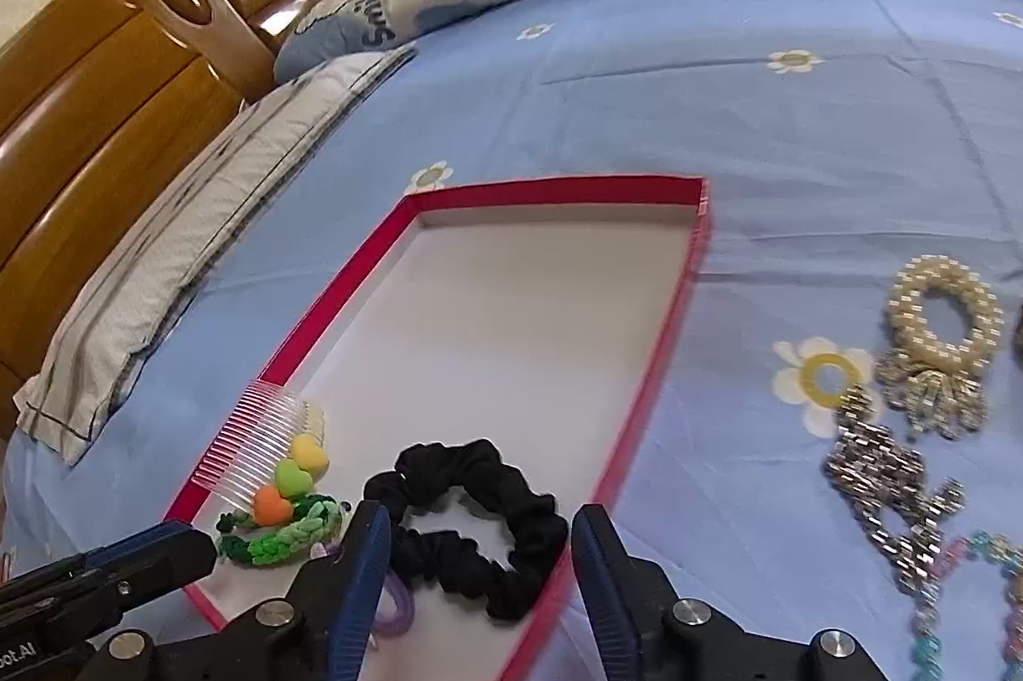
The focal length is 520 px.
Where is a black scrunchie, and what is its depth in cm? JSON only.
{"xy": [427, 471], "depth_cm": 20.3}
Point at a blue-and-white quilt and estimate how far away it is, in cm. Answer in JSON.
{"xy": [385, 2], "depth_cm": 71.0}
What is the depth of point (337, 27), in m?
0.75
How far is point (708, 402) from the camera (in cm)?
18.6
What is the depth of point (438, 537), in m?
0.18
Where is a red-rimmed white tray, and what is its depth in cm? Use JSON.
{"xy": [515, 316], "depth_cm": 26.3}
